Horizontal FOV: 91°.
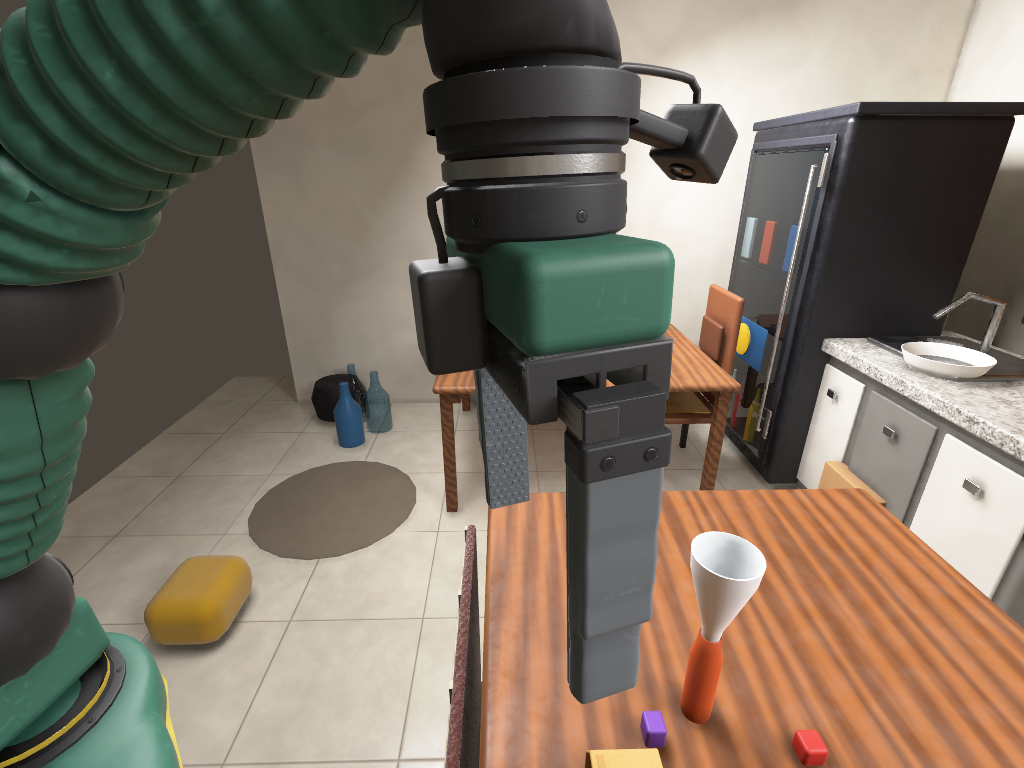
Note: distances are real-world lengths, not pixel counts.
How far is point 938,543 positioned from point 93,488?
427.5 cm

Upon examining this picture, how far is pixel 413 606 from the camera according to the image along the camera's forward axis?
7.045 feet

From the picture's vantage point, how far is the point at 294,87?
17.4 cm

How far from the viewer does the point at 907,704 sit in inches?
31.55

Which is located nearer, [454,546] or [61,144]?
[61,144]

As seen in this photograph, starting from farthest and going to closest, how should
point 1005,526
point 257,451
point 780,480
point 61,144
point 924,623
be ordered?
point 257,451, point 780,480, point 1005,526, point 924,623, point 61,144

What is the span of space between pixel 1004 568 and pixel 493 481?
231.7cm

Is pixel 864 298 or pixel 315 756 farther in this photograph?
pixel 864 298

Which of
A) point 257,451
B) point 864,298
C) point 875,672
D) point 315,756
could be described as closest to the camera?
point 875,672

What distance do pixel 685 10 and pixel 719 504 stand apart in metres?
3.19

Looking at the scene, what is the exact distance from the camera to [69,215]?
0.670ft

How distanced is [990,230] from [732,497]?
3.10 m

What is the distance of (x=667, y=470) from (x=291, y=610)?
7.210ft

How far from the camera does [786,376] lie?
274.1 centimetres

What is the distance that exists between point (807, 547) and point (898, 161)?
2101mm

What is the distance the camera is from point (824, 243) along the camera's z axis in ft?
7.96

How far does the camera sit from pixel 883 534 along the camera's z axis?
46.38 inches

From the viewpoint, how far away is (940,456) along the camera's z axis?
1.97m

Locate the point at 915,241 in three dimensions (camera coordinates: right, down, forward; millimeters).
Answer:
(1954, -690, 2420)

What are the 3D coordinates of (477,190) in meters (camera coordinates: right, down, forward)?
(-0.010, -0.058, 0.150)

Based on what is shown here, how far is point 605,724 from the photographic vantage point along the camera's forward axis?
0.77 m

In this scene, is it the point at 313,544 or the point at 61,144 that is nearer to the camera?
the point at 61,144

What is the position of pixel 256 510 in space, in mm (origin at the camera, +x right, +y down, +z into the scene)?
(-1406, 696, 2751)
